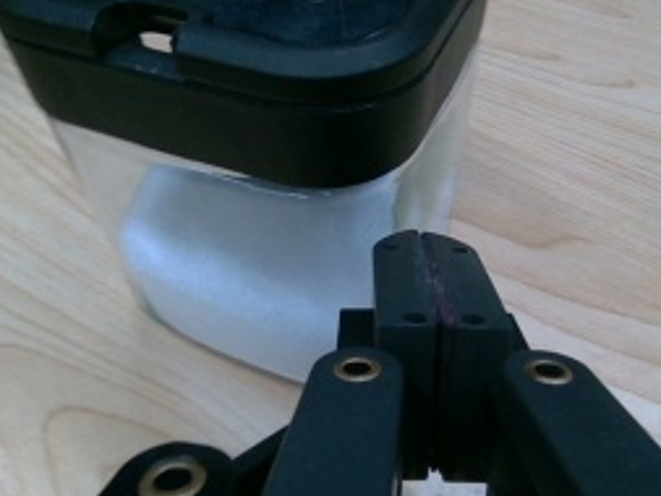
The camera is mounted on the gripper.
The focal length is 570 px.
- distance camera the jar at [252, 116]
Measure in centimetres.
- about 8.6 cm
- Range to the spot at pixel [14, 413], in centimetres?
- about 13.7 cm
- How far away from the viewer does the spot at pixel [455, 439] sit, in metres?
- about 0.079 m
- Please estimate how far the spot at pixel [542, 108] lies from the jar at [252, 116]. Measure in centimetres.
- about 16.0 cm
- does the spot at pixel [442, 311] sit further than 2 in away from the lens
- yes
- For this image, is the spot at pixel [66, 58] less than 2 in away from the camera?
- no
